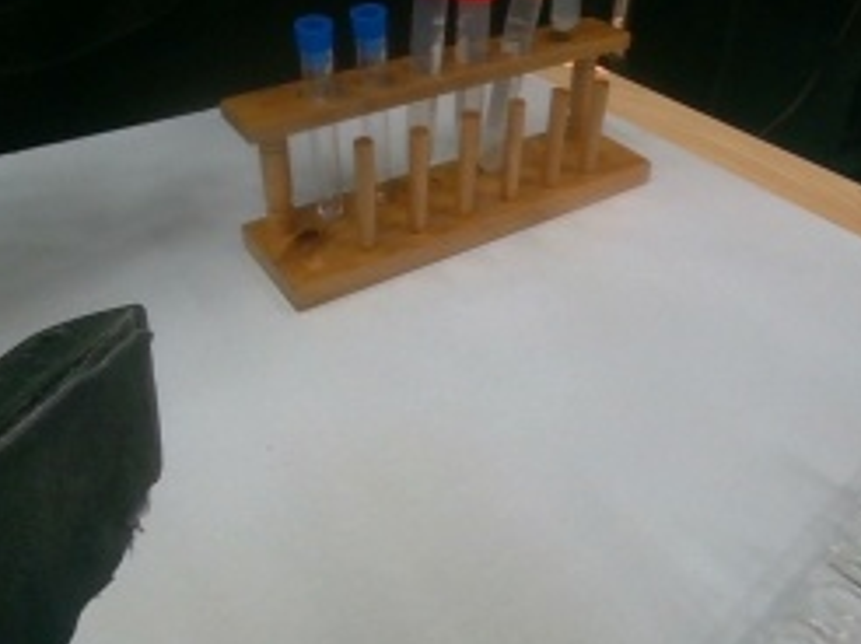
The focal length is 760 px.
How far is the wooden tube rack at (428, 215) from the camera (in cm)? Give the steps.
True size ≈ 19.2 cm
Edge pixels: (269, 201), (601, 128)
Size in the image = √((601 - 269)² + (201 - 128)²) = 340 px
Distance from the camera = focal length · true size / size in the image = 760 · 19.2 / 340 = 42.9 cm
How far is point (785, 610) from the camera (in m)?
0.247
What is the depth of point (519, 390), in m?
0.329
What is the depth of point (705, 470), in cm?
29.5
